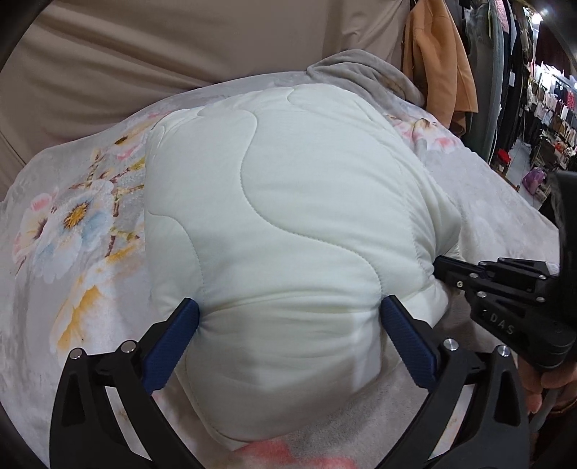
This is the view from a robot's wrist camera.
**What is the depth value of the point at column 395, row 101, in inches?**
18.0 inches.

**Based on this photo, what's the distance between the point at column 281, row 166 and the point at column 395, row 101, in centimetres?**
54.6 centimetres.

